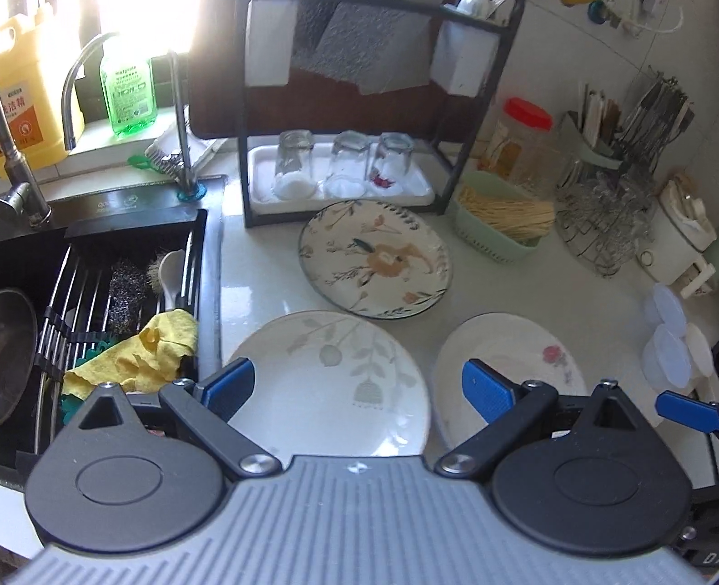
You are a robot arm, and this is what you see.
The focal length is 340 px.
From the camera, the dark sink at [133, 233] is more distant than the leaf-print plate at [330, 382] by 7.2 centimeters.
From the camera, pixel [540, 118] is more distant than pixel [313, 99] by 8.7 centimeters.
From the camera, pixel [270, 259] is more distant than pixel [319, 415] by 9.6 centimeters.
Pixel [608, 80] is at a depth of 48.6 centimeters.
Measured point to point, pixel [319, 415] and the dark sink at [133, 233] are 35.4 centimeters apart.
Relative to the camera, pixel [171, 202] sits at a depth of 43.4 centimeters.
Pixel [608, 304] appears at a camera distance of 47.5 centimeters.
